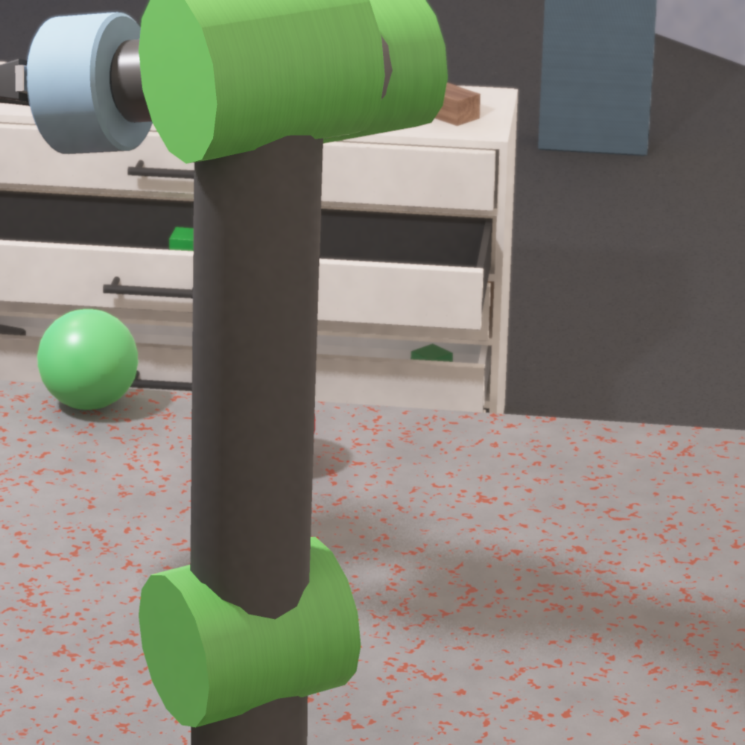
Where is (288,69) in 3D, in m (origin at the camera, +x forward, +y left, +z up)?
(1.333, 0.040, 0.143)

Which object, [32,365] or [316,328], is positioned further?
[32,365]

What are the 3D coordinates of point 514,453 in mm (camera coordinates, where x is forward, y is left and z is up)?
(2041, -103, -58)

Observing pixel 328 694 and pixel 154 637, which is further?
pixel 328 694

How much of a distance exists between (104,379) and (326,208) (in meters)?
1.613

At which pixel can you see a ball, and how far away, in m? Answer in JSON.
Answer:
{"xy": [87, 359], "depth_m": 2.049}

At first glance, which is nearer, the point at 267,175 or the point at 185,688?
the point at 267,175

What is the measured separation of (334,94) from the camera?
135.0cm

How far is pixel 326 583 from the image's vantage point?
1.497 metres

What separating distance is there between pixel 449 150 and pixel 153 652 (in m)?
1.928

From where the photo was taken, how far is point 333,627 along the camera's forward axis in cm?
149.3

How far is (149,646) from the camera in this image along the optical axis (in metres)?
1.523

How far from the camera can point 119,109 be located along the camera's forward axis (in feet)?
5.508

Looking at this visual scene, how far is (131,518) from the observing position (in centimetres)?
193.9

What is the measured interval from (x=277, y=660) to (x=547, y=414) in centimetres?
225.9

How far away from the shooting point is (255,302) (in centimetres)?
139.3

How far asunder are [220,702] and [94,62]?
1.341 ft

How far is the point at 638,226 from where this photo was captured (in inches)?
170.70
